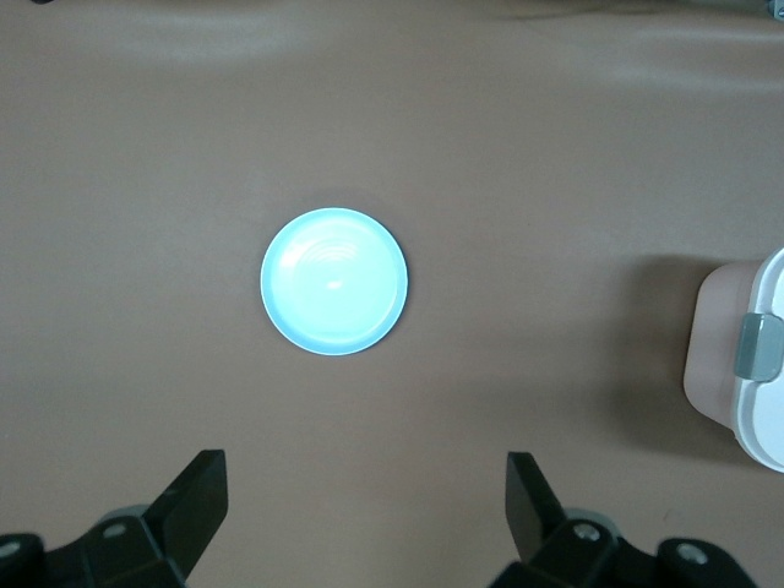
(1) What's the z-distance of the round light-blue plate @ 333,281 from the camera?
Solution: 613 millimetres, roughly.
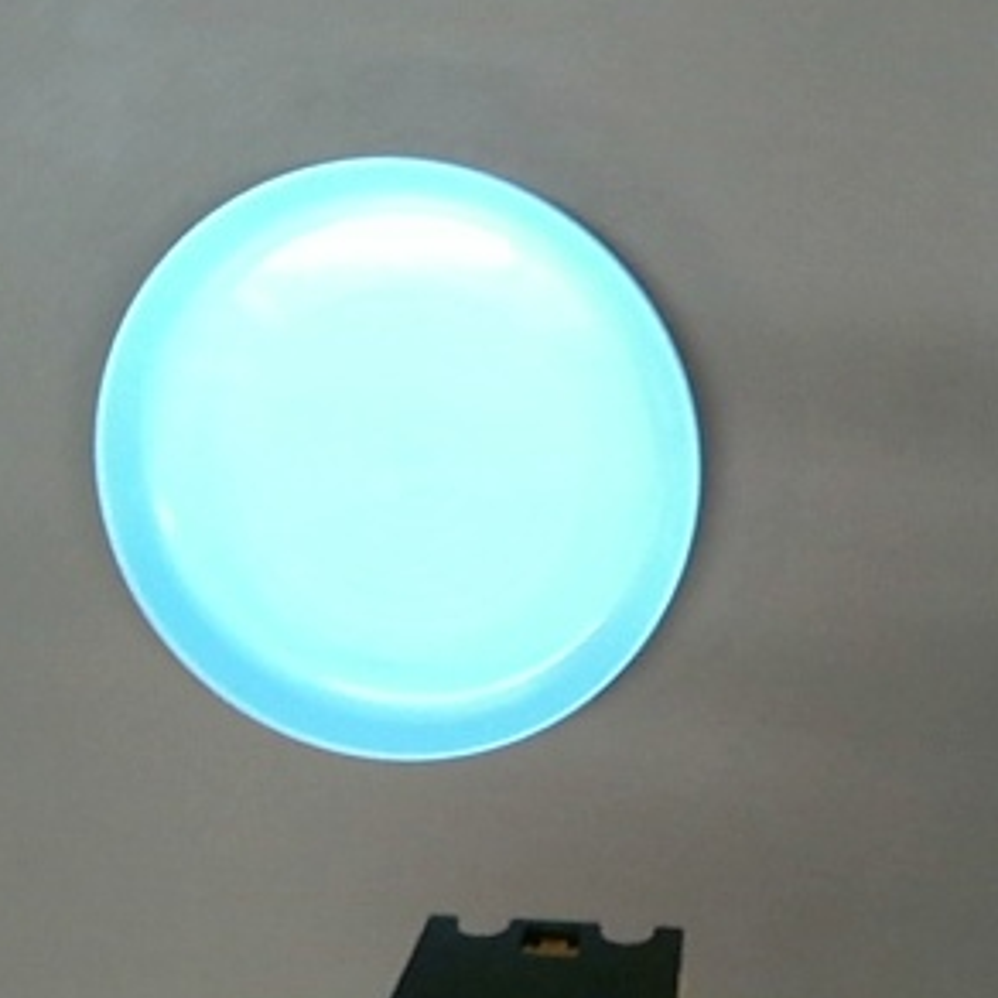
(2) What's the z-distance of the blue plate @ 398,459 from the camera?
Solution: 421 millimetres, roughly.
